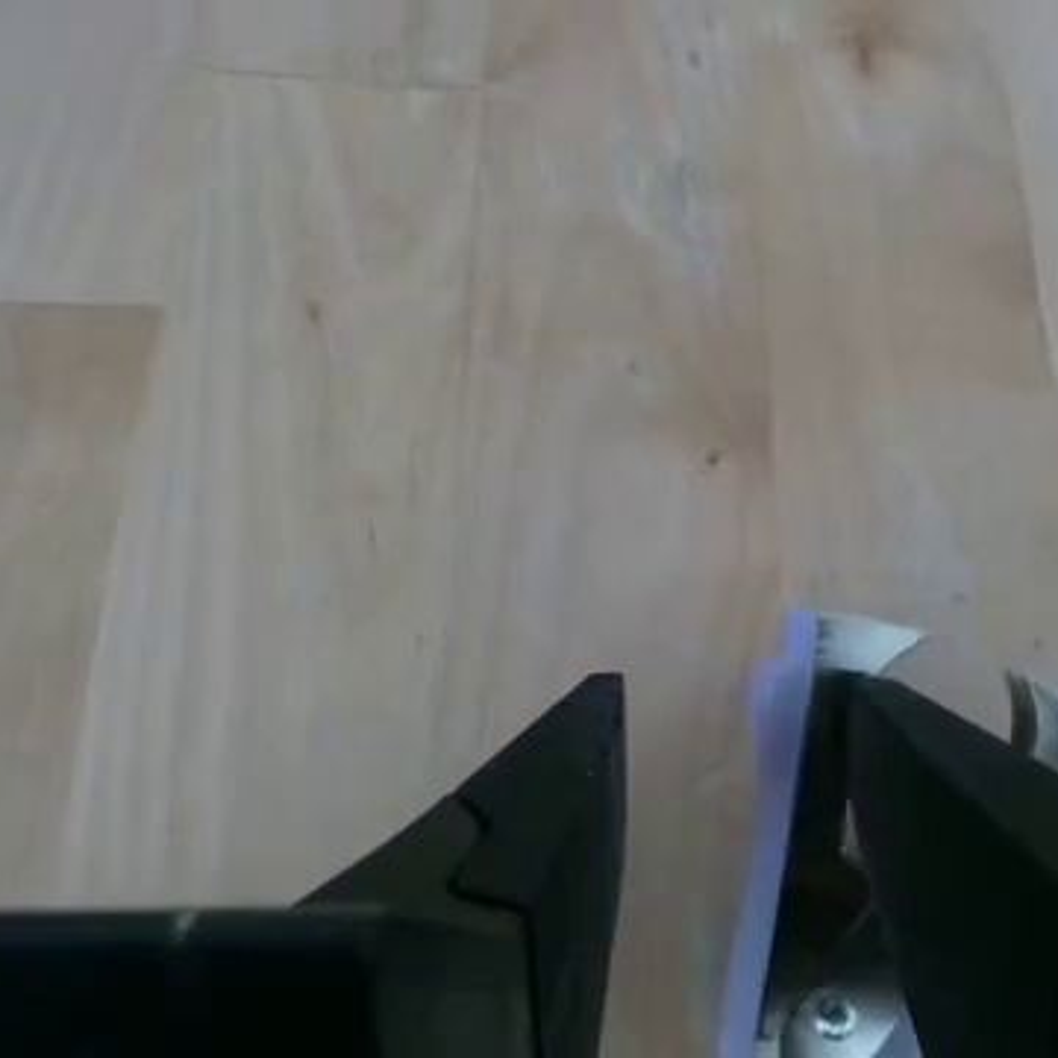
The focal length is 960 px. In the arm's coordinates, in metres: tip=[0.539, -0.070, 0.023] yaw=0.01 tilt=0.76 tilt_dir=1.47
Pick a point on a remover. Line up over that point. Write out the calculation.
Remover: at (789, 771)
Where the gripper would land: (705, 737)
Gap right in the picture ≈ 0.010 m
Gap up in the picture ≈ -0.005 m
Picture right, in the arm's axes = (cos(yaw), sin(yaw)) = (cos(0.01), sin(0.01)) = (1.000, 0.010)
Picture up, in the arm's axes = (-sin(yaw), cos(yaw)) = (-0.010, 1.000)
Move = gap right * picture right + gap up * picture up = 0.010 * (1.000, 0.010) + (-0.005) * (-0.010, 1.000) = (0.010, -0.005) m
Target = tip + move = (0.539, -0.070) + (0.010, -0.005) = (0.549, -0.075) m
Distance to move = sqrt(0.010^2 + (-0.005)^2) = 0.011 m
Lined up before moving (within 0.02 m)? 0.011 < 0.02, so yes
